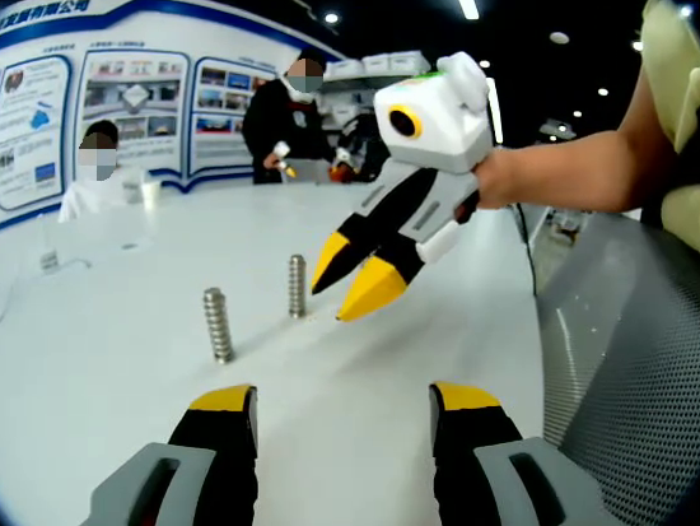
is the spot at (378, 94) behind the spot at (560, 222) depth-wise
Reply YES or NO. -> NO
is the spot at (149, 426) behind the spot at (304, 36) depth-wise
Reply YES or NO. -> NO
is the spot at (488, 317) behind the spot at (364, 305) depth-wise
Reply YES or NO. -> YES
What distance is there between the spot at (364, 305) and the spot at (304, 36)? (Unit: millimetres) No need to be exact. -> From the spot at (364, 305) to the spot at (304, 36) it is 3493 millimeters.
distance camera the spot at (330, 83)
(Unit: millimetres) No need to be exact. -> Relative to the camera, the spot at (330, 83) sits at a depth of 2472 millimeters.
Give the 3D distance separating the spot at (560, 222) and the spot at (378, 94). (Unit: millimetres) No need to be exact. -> Taking depth into account, the spot at (560, 222) and the spot at (378, 94) are 5513 millimeters apart.
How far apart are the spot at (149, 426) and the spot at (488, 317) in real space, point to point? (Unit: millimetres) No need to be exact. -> Taking depth into account, the spot at (149, 426) and the spot at (488, 317) are 320 millimeters apart.
